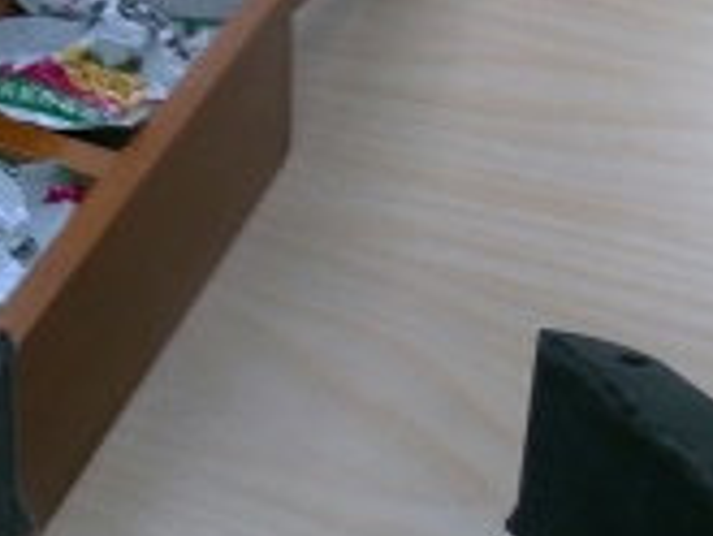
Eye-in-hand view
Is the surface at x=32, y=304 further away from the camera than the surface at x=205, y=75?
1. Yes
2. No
2. No

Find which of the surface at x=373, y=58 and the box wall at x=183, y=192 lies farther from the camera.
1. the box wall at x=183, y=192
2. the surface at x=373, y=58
2. the surface at x=373, y=58

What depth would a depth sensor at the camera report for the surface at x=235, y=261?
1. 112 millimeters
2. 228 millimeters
2. 228 millimeters

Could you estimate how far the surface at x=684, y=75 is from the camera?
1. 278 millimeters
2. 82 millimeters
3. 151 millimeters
1. 278 millimeters

